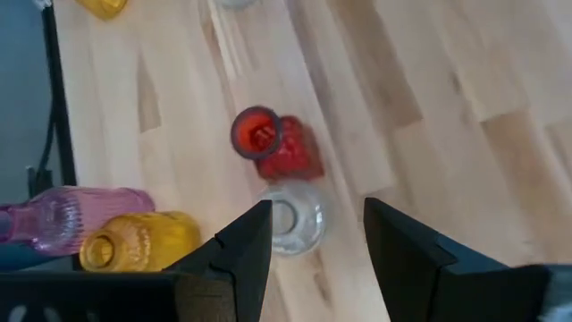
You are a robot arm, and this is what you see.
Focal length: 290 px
How far off are the gripper fingertips from the red vase near column 273, row 139?
A. 4.6 cm
B. 21.0 cm
C. 9.9 cm
D. 44.5 cm
C. 9.9 cm
Determine the lateral and vertical displacement of the end effector required to align it with the yellow vase near column 141, row 241 in the gripper's frame.
A. left 13.9 cm, up 9.4 cm
B. right 13.9 cm, up 9.4 cm
C. left 13.9 cm, down 9.4 cm
D. right 13.9 cm, down 9.4 cm
C. left 13.9 cm, down 9.4 cm
How much left-right adjustment before the fingers are lined up with the ribbed pink vase near column 50, row 223?
A. right 20.9 cm
B. left 20.9 cm
B. left 20.9 cm
How much up-down offset separates the ribbed pink vase near column 50, row 223 from the TCP's approach line in the tool frame?
A. up 7.4 cm
B. down 7.4 cm
B. down 7.4 cm
